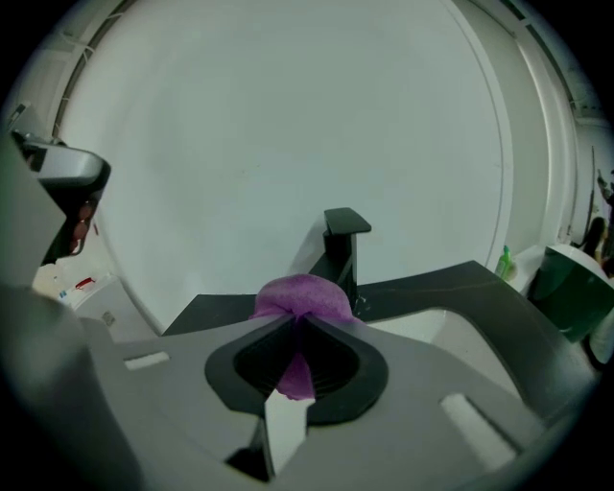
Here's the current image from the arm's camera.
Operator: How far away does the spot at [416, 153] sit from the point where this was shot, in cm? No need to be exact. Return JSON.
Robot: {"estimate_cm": 21}
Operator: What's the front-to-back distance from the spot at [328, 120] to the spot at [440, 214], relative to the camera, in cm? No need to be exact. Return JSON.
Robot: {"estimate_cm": 5}
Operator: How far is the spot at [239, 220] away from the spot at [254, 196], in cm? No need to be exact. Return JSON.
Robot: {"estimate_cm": 6}
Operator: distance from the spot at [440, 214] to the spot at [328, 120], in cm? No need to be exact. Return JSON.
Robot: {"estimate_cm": 30}
